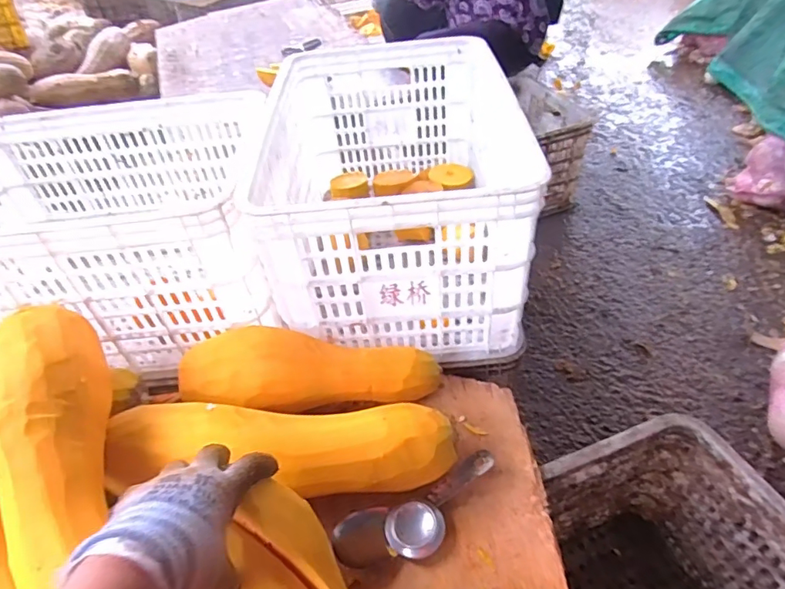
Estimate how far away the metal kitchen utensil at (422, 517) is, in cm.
56.2
